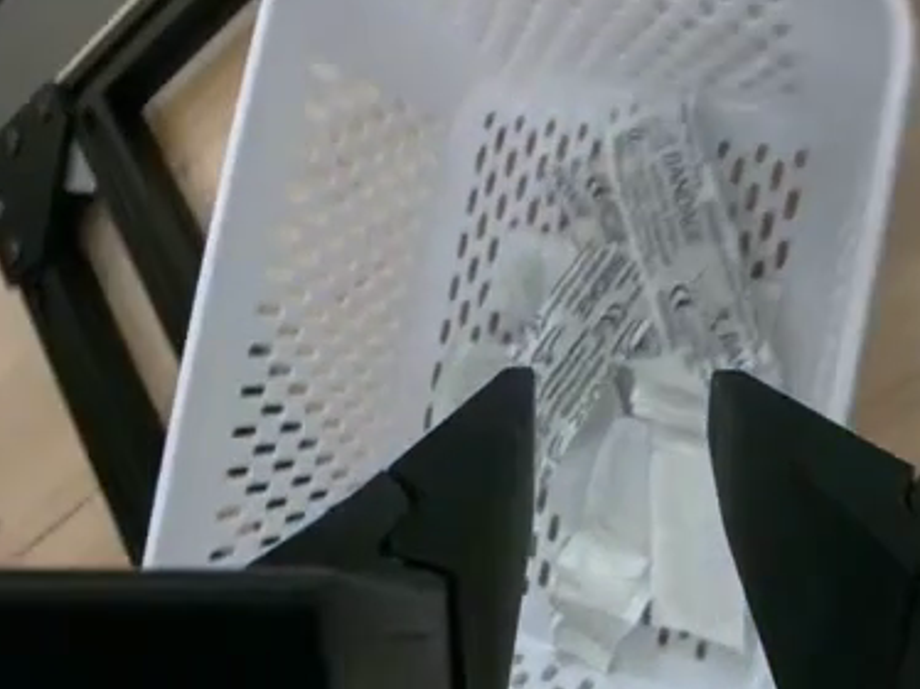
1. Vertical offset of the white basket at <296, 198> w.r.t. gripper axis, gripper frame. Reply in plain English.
To line the gripper up with the white basket at <296, 198> in its own frame, it must move 0.3 centimeters up.
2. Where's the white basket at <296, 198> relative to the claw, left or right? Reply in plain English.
Compared with the jaws, the white basket at <296, 198> is off to the left.
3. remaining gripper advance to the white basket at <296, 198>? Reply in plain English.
Along the gripper's pointing direction, the white basket at <296, 198> lies ahead of the fingertips by 11.0 centimeters.
